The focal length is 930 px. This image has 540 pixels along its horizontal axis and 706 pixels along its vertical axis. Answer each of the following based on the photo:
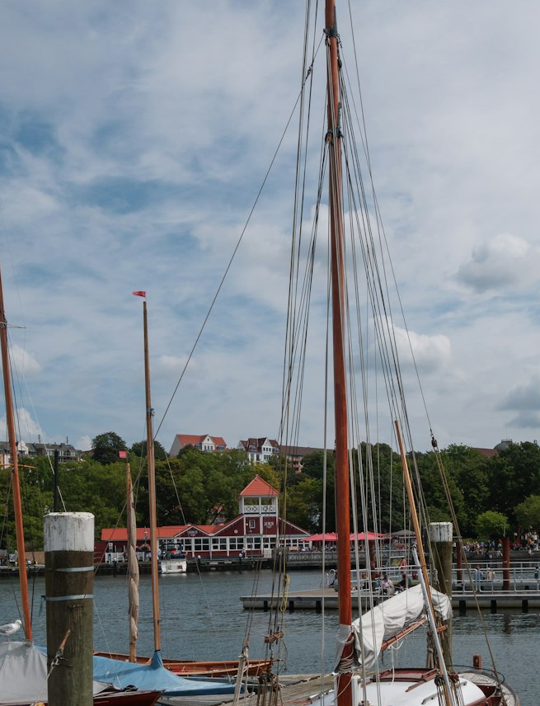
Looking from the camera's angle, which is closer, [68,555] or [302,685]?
[68,555]

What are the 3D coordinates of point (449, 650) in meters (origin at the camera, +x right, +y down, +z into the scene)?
(5.06, 8.36, 26.07)

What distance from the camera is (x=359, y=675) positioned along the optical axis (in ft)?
60.6

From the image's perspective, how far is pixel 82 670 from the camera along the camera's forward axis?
13.5 meters

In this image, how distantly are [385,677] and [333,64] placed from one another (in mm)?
14281

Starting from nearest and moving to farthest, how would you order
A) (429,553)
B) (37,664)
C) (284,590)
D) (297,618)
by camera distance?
(284,590), (37,664), (429,553), (297,618)

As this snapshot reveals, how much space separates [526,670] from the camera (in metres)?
36.0

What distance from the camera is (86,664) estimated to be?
13.6m

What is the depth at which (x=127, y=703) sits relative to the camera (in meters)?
23.8

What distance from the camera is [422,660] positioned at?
38.9 metres

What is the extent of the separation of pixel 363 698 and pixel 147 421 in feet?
50.3

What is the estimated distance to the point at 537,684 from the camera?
3289cm

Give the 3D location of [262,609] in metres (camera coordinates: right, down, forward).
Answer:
(-0.53, 18.26, 66.07)

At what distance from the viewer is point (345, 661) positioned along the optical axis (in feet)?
58.1

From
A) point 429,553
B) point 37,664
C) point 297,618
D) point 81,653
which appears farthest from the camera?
point 297,618

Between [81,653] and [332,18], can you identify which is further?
[332,18]

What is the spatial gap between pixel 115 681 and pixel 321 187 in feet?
48.5

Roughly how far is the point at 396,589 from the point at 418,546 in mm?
39433

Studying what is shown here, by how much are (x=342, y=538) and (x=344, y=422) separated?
7.70 ft

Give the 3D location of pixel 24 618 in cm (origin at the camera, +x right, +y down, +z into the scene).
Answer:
(-693, 748, 2610)

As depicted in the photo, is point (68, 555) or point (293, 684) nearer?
point (68, 555)

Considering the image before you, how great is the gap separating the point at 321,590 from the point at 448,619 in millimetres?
47963

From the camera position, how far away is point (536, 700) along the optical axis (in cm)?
3016
